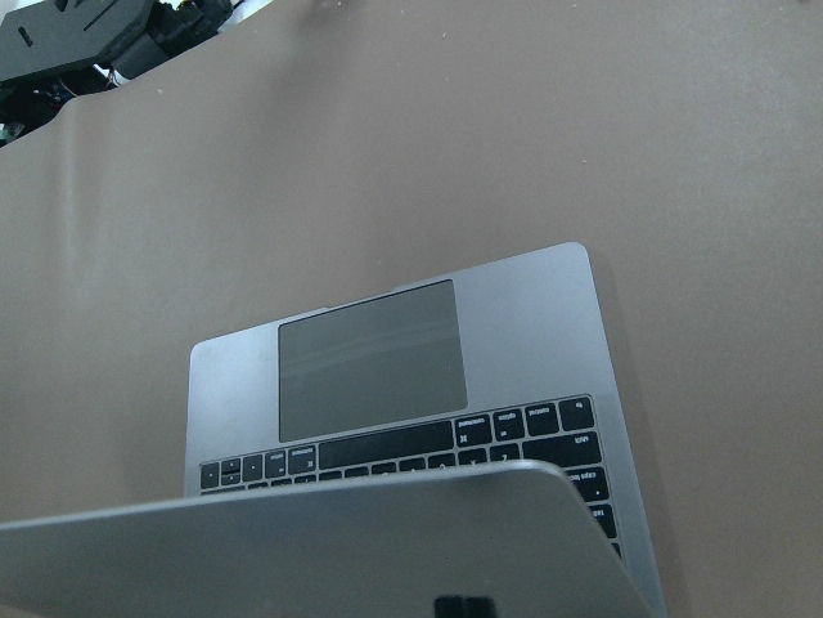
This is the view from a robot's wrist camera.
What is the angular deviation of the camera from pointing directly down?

31 degrees

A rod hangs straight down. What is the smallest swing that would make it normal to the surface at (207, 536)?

65 degrees

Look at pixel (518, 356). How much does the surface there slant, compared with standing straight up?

89 degrees

